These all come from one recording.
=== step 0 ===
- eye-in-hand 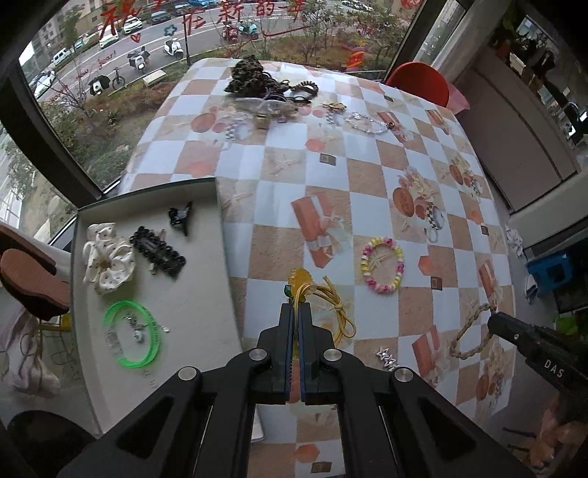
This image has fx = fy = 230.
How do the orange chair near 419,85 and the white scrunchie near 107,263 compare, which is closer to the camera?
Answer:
the white scrunchie
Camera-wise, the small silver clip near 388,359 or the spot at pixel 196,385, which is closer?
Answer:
the spot at pixel 196,385
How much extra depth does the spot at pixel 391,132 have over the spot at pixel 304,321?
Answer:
28.1 cm
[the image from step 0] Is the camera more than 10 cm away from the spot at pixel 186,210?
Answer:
yes
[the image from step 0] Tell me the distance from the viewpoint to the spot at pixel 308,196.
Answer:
30.0 cm
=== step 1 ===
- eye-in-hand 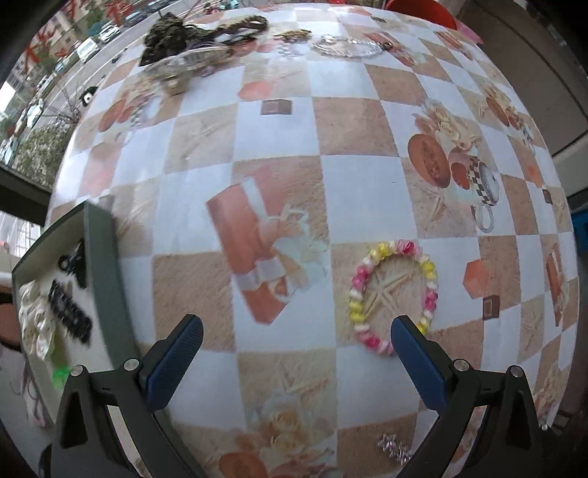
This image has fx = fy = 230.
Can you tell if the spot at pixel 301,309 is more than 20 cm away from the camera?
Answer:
no
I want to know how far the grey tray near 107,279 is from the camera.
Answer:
12.3 cm
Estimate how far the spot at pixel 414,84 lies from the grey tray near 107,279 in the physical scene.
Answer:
34.2 cm
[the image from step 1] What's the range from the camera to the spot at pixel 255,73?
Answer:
17.5 cm
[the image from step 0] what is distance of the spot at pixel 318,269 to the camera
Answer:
27.1 cm
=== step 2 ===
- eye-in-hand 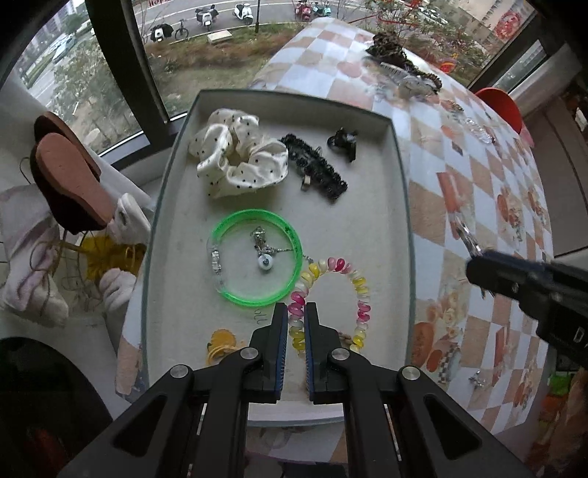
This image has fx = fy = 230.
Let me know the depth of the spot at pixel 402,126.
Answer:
26.0 cm
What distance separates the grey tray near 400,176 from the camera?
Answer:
19.8 cm
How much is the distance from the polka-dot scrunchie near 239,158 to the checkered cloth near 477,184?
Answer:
35.5 cm
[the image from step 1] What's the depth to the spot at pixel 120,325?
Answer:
12.2 cm
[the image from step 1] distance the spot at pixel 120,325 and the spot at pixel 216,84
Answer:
23.5 cm
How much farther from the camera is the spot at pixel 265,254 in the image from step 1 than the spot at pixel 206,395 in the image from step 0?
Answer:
8.4 cm
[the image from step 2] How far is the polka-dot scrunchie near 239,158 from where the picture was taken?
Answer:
18.1 cm
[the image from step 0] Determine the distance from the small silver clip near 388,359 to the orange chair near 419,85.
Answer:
120.7 cm
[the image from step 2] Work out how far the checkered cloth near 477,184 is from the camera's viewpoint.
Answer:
26.8 cm
